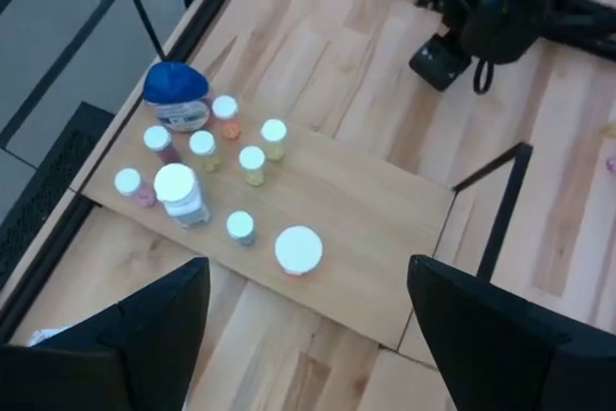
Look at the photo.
Between the white cap at (298, 246) and the blue bottle at (176, 89), which one is actually bigger?
blue bottle

Must the small pink bottle at (130, 186) go left or right to be in the horizontal centre of the picture?
right

right or left: where does the blue bottle at (176, 89) have to go to get to the white cap at (298, 246)?
right

On the screen, to get to the white cap at (298, 246), which vertical direction does the blue bottle at (176, 89) need to take?
down

Judging by the image, which way, down or up, should the small pink bottle at (130, 186) go to reach the blue bottle at (176, 89)?
up

